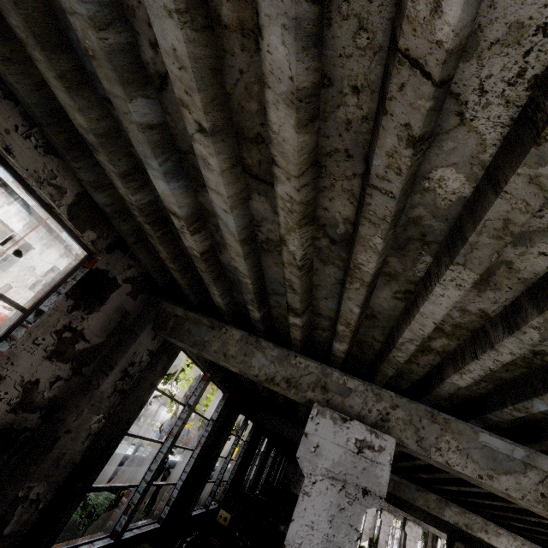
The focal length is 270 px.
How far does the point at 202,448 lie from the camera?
292 inches

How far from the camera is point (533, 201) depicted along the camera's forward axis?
1.10 metres

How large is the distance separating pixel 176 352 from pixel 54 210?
3.12 metres

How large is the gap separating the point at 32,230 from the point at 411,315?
89.8 feet

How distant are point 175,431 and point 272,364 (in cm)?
403

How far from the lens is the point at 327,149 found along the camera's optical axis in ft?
4.84

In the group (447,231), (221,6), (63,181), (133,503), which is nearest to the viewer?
(221,6)

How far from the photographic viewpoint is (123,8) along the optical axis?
4.47 feet

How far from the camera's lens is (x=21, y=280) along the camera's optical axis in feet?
69.8

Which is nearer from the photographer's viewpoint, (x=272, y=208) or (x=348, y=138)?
(x=348, y=138)

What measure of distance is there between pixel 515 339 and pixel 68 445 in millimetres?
4314

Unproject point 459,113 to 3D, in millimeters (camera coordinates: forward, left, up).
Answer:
(1116, -755, 654)

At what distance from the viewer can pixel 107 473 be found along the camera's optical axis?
7.46 metres

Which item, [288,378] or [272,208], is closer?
[272,208]

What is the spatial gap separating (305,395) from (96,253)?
2801 mm

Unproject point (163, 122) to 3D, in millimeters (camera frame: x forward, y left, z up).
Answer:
(1791, 725, 988)

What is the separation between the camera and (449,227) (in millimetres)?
1520

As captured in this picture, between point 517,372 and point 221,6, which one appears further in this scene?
point 517,372

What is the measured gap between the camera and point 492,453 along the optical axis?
2.54m

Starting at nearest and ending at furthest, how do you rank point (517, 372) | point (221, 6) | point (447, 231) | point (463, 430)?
point (221, 6) → point (447, 231) → point (517, 372) → point (463, 430)

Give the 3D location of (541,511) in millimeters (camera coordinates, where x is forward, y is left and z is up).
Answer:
(2422, -2365, -2100)

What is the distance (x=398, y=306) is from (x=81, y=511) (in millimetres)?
10730

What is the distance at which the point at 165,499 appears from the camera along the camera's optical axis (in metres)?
6.73
